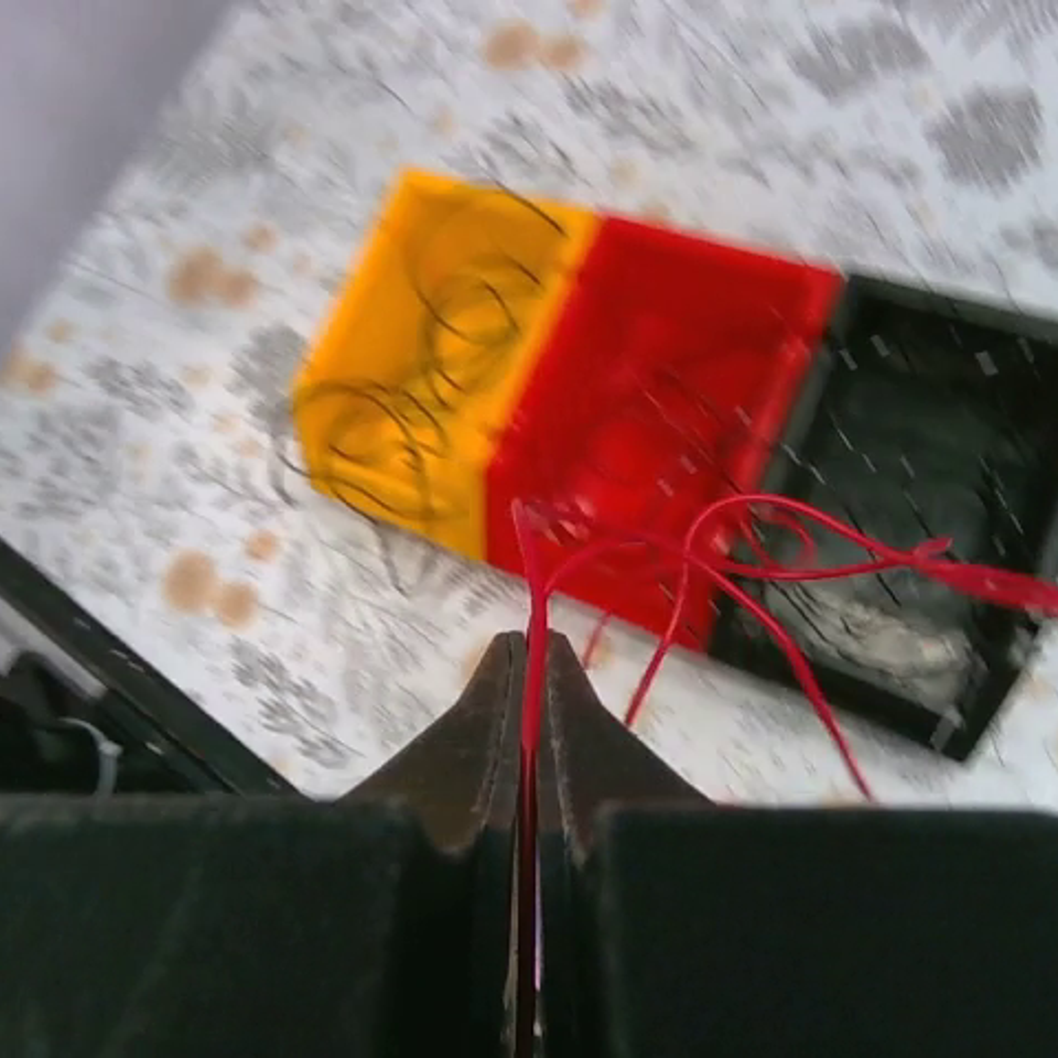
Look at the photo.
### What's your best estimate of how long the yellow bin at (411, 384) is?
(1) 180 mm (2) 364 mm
(1) 180 mm

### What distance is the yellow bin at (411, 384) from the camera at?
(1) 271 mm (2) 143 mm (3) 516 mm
(3) 516 mm

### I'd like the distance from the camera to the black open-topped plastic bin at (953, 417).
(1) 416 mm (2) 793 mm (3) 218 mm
(1) 416 mm

